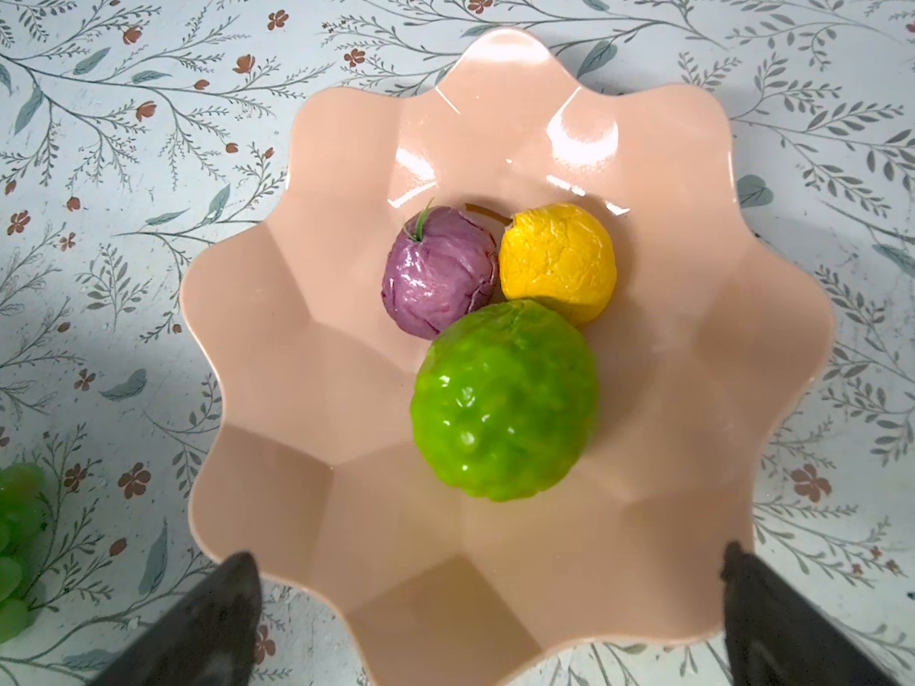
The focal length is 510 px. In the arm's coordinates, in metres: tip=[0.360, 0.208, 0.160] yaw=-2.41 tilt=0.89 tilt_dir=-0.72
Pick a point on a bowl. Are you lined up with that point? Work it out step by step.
Bowl: pixel (281, 321)
Going straight down, the gripper lands at: (530, 555)
Offset right in the image: about -0.113 m
Offset up in the image: about 0.094 m
Image right, in the arm's axes = (cos(yaw), sin(yaw)) = (cos(-2.41), sin(-2.41)) = (-0.744, -0.668)
Image up, in the arm's axes = (-sin(yaw), cos(yaw)) = (0.668, -0.744)
Move = offset right * image right + offset up * image up = -0.113 * (-0.744, -0.668) + 0.094 * (0.668, -0.744) = (0.147, 0.006) m
Goal = tip + move = (0.360, 0.208) + (0.147, 0.006) = (0.507, 0.214) m
Distance to move = sqrt(0.147^2 + 0.006^2) = 0.147 m
Lined up (within 0.02 m)? 0.147 >= 0.02, so no
